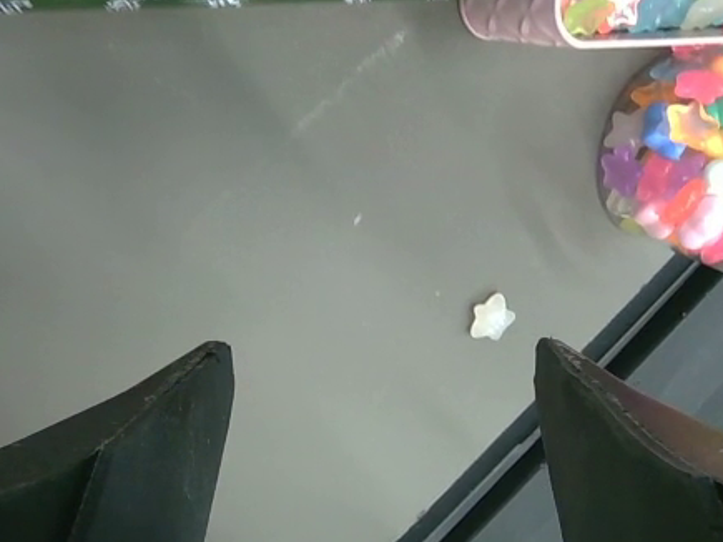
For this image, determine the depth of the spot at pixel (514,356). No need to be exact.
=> 30 centimeters
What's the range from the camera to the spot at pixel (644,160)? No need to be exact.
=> 26 centimeters
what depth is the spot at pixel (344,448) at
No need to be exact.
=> 28 centimeters
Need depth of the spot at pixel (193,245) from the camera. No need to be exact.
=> 22 centimeters
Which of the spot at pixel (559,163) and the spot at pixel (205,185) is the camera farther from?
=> the spot at pixel (559,163)
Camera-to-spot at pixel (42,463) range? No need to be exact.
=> 8 centimeters
